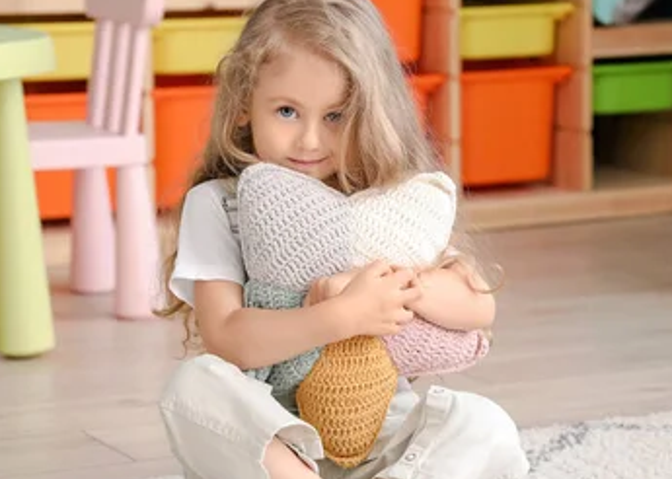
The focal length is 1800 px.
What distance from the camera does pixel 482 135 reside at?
3953 millimetres

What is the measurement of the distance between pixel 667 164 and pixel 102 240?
1593mm

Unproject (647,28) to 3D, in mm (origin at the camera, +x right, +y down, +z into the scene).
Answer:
(693, -470, 4023)

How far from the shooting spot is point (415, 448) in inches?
69.3

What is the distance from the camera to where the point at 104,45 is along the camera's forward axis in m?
3.07

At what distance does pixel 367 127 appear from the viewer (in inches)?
68.3

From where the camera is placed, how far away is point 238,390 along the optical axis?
1.69 m

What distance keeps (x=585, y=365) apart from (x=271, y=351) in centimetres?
106

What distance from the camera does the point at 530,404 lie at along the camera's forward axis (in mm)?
2436

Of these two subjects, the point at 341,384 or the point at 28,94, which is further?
the point at 28,94

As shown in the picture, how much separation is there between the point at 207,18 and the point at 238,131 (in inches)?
72.0

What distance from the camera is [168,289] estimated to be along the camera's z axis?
182 cm

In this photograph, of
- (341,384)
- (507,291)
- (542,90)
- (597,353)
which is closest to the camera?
(341,384)

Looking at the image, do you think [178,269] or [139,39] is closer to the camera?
[178,269]

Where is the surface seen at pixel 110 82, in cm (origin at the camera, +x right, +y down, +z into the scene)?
(-38, -26, 305)

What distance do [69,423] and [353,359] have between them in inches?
29.4

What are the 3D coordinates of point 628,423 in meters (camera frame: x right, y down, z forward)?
(0.37, 0.23, 2.28)

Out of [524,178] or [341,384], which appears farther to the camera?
[524,178]

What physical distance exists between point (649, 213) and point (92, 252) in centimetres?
139

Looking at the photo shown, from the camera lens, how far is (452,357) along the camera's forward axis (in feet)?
5.82

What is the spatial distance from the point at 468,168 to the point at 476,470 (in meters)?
2.23

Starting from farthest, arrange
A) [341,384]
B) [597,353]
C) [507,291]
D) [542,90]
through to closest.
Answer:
1. [542,90]
2. [507,291]
3. [597,353]
4. [341,384]

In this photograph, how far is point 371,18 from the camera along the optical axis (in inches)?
70.0
